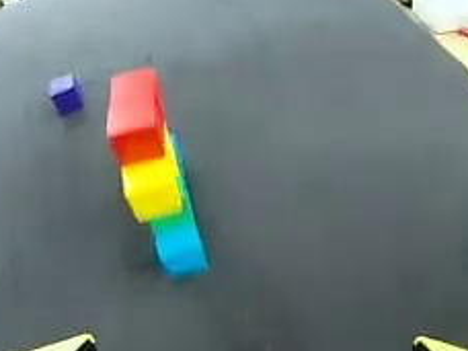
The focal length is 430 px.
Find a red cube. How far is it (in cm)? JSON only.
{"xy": [138, 124], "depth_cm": 25.1}
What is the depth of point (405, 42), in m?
0.483
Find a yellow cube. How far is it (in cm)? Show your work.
Position in the image: (152, 185)
Endpoints: (124, 185), (179, 171)
Apparent size = sqrt((179 - 124)**2 + (185 - 171)**2) = 57 px
True size ~ 3.6 cm
Distance from the camera = focal length * true size / apparent size = 430 * 3.6 / 57 = 27.2 cm
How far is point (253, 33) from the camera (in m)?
0.519
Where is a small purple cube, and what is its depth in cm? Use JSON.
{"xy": [64, 93], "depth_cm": 43.9}
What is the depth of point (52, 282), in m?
0.322
